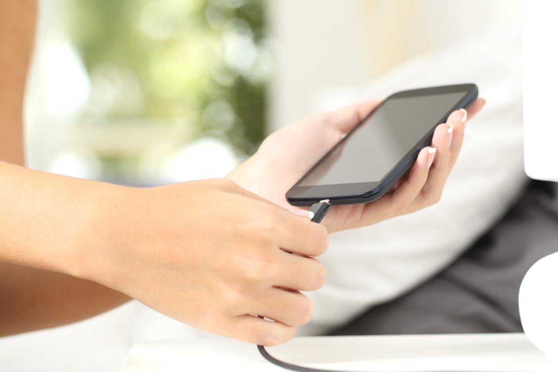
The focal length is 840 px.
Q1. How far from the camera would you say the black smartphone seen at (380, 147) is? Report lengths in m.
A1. 0.471 m.

